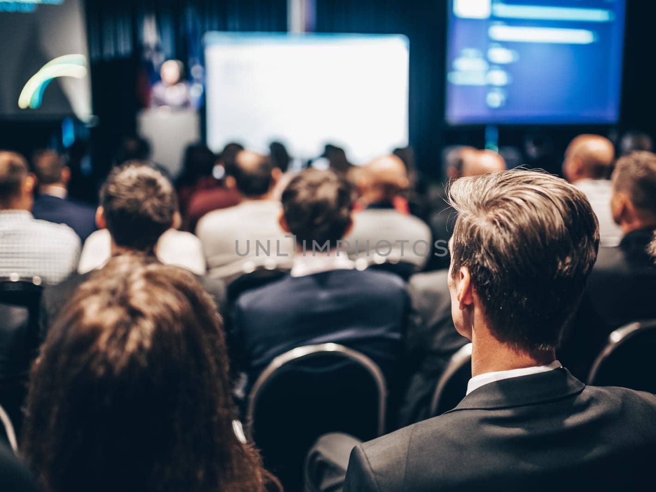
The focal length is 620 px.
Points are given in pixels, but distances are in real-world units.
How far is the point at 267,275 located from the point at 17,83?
4.89 meters

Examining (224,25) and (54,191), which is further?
(224,25)

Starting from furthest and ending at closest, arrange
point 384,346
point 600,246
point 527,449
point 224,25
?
point 224,25 > point 600,246 > point 384,346 > point 527,449

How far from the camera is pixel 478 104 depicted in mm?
7805

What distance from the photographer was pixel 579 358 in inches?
85.7

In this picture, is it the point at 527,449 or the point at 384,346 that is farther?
the point at 384,346

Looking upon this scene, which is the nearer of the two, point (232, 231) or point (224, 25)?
point (232, 231)

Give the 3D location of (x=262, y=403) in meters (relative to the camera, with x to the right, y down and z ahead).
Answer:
(-0.18, 0.44, 1.75)

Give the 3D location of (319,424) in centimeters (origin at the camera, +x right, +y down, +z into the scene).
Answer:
(-2, 52, 182)

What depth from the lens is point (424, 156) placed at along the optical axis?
891 cm

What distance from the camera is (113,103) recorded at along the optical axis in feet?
24.7

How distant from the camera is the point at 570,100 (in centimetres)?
814

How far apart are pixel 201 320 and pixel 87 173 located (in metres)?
5.89

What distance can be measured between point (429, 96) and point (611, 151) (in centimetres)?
510

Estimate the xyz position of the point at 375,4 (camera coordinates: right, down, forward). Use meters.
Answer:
(0.63, -3.23, 8.31)

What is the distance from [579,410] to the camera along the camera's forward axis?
3.05 feet

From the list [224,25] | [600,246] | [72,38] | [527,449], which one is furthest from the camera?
[224,25]

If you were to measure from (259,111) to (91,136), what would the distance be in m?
2.02

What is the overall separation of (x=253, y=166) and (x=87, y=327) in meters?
2.85

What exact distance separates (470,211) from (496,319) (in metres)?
0.18

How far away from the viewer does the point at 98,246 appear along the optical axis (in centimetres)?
282

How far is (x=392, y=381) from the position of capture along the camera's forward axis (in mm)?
2047

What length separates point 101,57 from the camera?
24.6 ft
